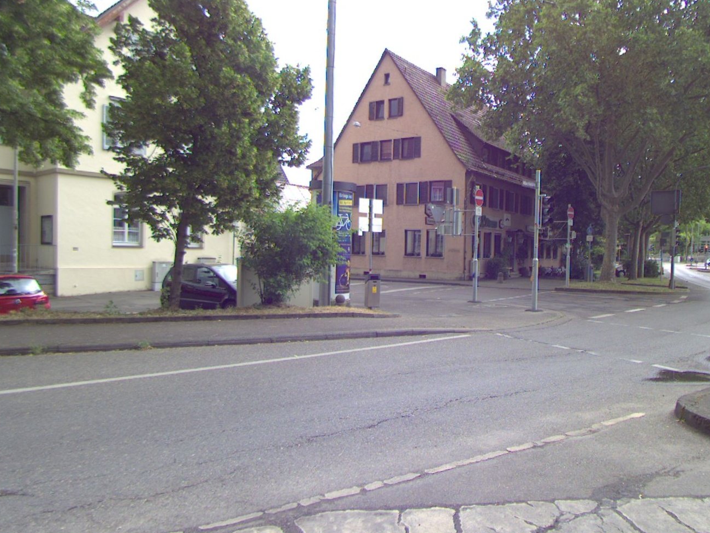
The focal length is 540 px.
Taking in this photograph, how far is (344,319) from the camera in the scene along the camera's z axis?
10797 millimetres

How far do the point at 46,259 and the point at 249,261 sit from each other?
13820 mm

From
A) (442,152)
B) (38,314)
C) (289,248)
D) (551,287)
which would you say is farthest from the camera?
(442,152)

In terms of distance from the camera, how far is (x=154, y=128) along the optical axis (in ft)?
37.3

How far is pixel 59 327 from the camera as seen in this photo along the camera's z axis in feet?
29.9

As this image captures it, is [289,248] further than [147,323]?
Yes

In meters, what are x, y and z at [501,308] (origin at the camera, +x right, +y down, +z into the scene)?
(4.26, 1.18, 15.34)

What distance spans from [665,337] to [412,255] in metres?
24.3

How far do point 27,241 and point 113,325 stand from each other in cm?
1655

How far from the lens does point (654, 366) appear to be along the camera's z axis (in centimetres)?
766

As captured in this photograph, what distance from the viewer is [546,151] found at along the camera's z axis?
112 ft

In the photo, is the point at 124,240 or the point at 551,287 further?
the point at 551,287

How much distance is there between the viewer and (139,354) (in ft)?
25.8

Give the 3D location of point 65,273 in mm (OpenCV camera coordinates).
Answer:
(-10960, 227, 21721)

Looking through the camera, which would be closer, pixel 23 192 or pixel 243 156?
pixel 243 156

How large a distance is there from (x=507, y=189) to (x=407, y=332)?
97.0ft

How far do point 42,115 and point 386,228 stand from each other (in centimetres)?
2387

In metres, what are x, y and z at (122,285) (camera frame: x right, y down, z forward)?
(-9.47, 0.74, 23.15)

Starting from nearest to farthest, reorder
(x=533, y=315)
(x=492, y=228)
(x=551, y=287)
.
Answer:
(x=533, y=315) → (x=551, y=287) → (x=492, y=228)

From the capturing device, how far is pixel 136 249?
23574 millimetres

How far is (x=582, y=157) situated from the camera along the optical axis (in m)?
30.3

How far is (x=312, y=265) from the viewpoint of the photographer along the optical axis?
42.1ft

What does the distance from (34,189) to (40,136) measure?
421 inches
